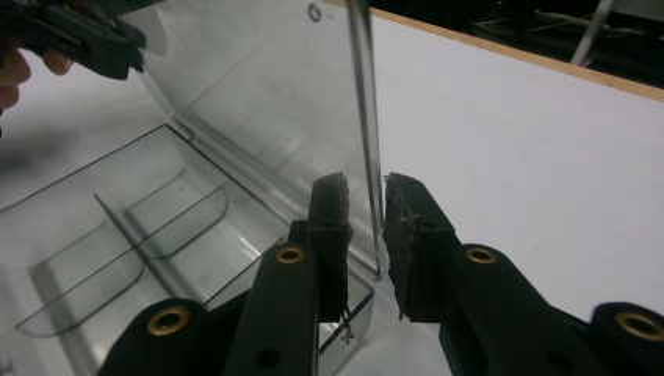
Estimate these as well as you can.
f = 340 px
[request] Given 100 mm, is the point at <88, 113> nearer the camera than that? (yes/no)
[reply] No
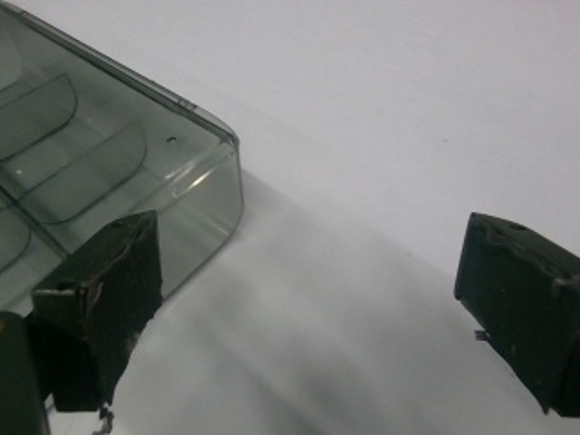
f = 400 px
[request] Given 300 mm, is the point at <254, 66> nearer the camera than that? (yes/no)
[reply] Yes
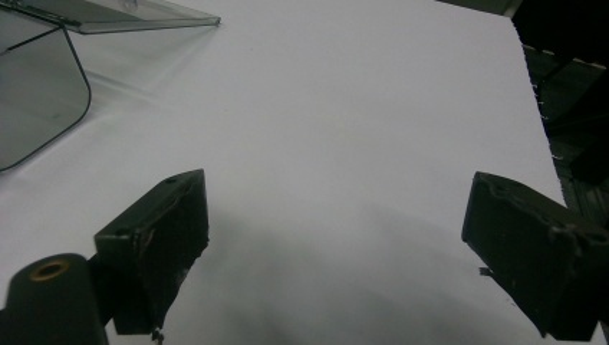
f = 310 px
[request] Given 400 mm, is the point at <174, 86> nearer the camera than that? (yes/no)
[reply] Yes
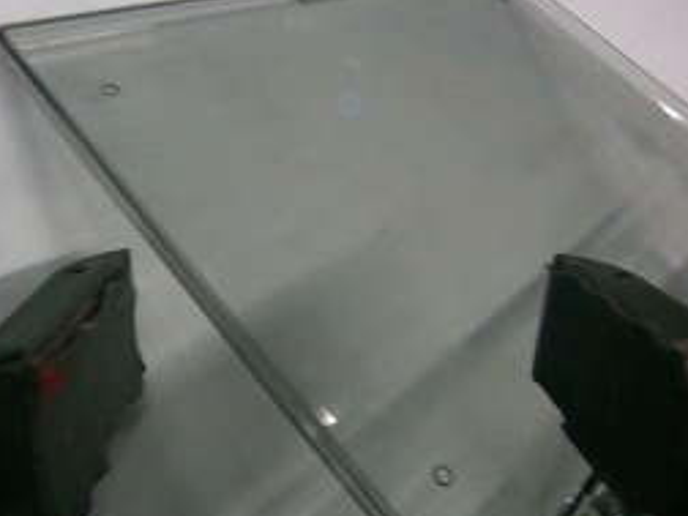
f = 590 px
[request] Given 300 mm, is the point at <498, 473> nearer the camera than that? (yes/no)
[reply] Yes
